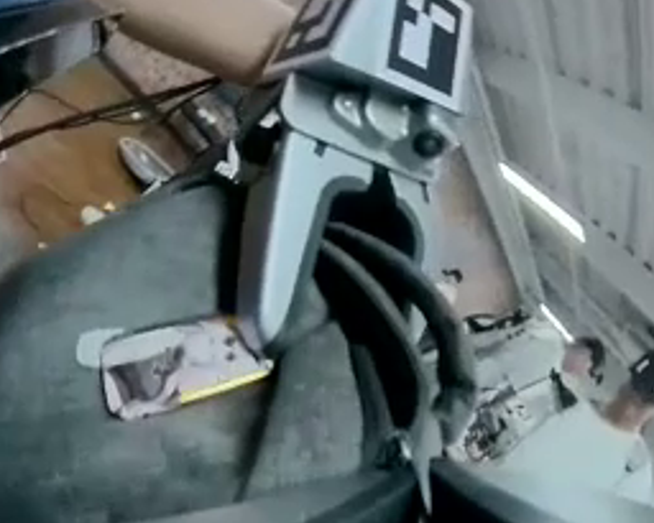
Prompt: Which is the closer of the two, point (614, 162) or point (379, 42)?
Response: point (379, 42)

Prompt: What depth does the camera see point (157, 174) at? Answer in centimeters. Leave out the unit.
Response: 248.4

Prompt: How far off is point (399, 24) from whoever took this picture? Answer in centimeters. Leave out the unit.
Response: 14.4

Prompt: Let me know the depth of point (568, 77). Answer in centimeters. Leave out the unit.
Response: 221.9

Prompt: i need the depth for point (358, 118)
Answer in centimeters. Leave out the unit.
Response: 16.2

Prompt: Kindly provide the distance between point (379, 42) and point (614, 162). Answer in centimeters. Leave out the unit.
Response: 304.5

